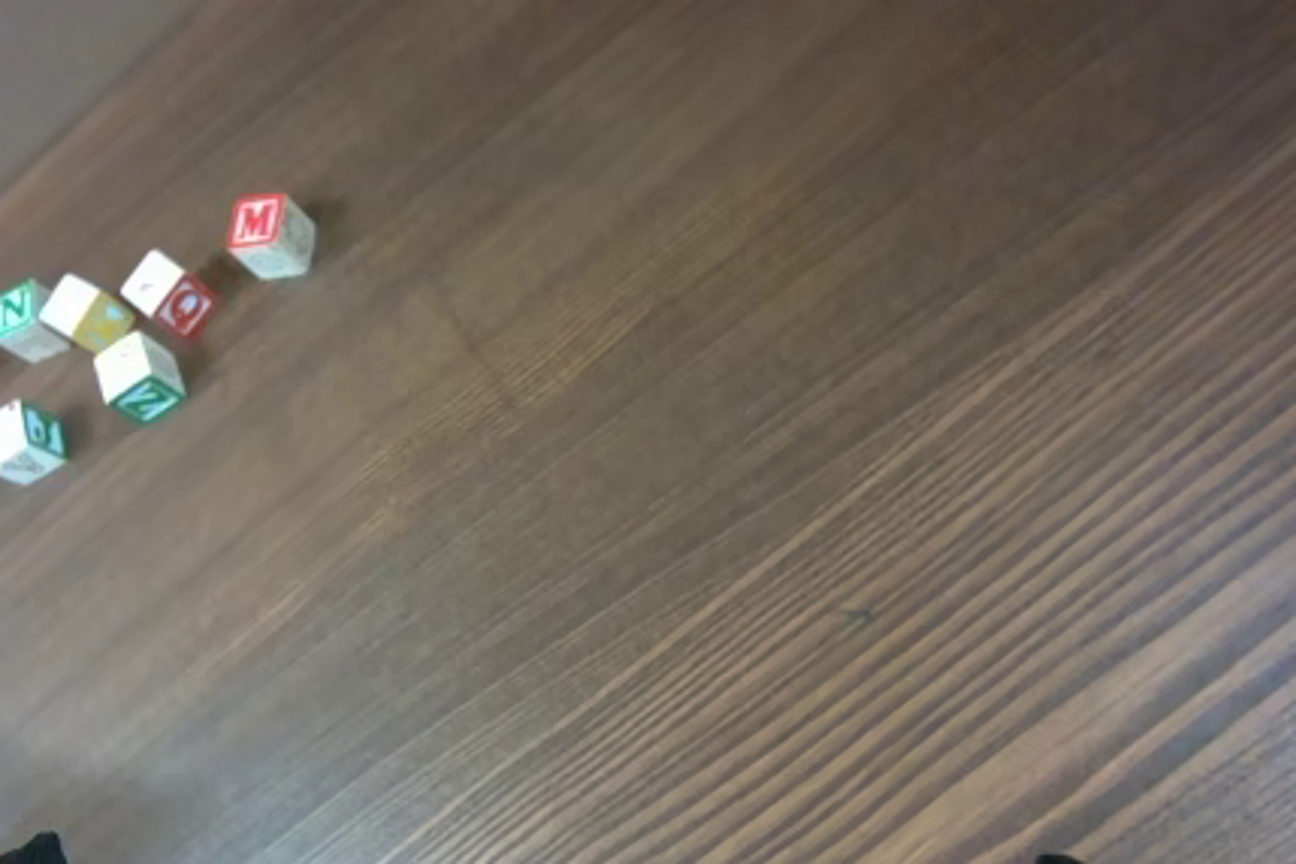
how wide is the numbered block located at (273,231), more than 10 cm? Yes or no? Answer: no
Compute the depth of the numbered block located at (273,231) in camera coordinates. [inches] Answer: 19.1 in
